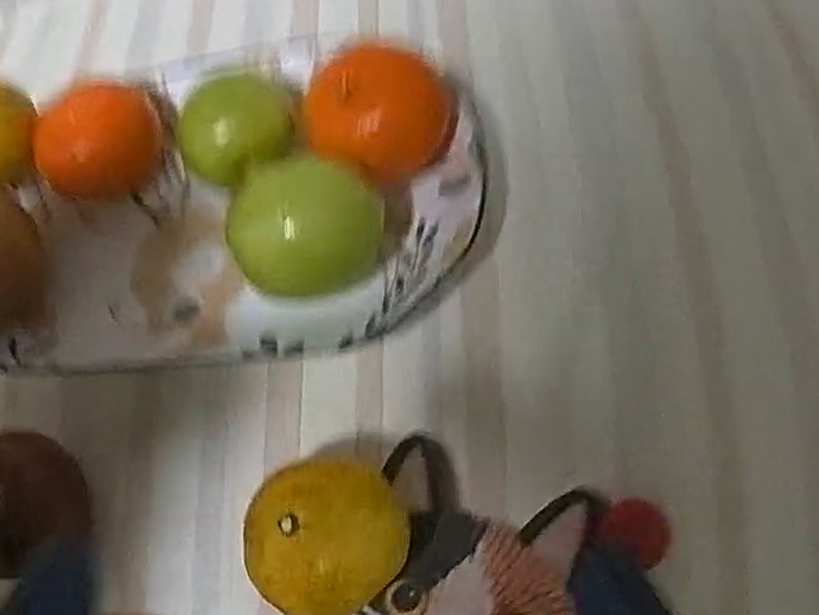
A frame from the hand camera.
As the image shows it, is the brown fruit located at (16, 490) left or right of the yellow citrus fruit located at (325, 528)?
Left
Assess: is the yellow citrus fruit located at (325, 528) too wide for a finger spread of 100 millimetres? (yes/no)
No
